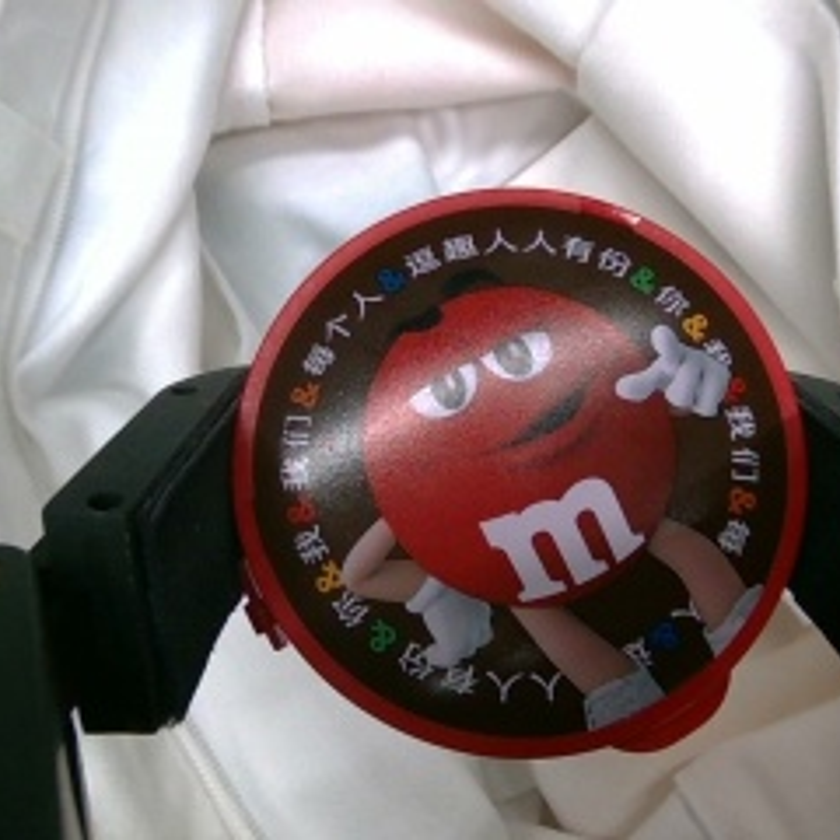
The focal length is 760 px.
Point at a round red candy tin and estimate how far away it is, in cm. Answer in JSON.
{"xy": [523, 435], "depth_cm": 7.4}
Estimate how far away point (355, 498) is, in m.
0.076
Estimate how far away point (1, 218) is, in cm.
16.6
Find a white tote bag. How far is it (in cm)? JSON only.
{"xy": [152, 148], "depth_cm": 19.0}
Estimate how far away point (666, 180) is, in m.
0.208
